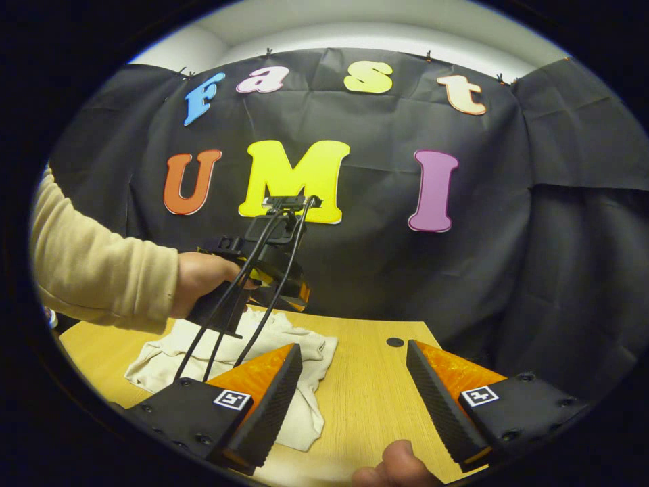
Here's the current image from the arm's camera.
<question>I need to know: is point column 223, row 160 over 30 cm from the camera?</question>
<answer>yes</answer>
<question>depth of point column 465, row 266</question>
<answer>approximately 64.6 cm</answer>
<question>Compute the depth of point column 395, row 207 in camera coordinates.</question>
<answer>approximately 65.0 cm</answer>
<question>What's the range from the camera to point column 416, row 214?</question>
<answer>approximately 64.5 cm</answer>
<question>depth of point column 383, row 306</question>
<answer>approximately 73.0 cm</answer>
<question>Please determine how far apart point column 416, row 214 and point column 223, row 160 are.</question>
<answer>approximately 73.5 cm</answer>
